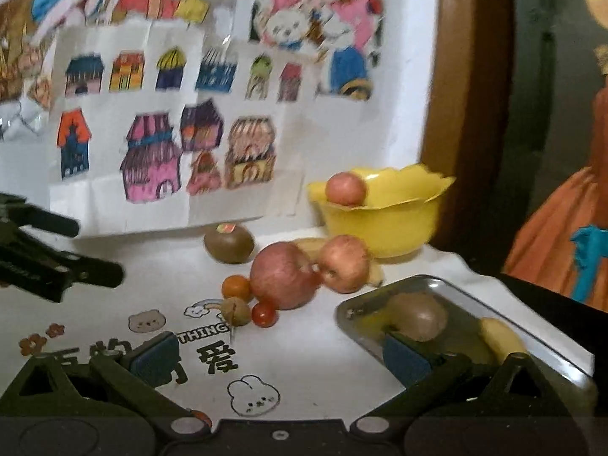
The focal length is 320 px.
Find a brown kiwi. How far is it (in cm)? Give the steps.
Position in the image: (229, 243)
Endpoints: (203, 243), (254, 243)
Apparent span = 254 − 203 = 51 px
Actual span ≈ 6.6 cm
Distance from the camera = focal length × actual span / apparent span = 320 × 6.6 / 51 = 41.4 cm
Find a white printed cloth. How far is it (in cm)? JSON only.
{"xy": [320, 348], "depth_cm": 28.8}
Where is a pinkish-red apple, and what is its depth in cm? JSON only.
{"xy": [345, 188], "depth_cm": 46.6}
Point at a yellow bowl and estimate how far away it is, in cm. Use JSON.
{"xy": [383, 225], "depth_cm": 38.3}
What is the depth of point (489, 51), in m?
0.42
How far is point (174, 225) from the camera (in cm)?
39.8
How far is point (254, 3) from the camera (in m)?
0.32
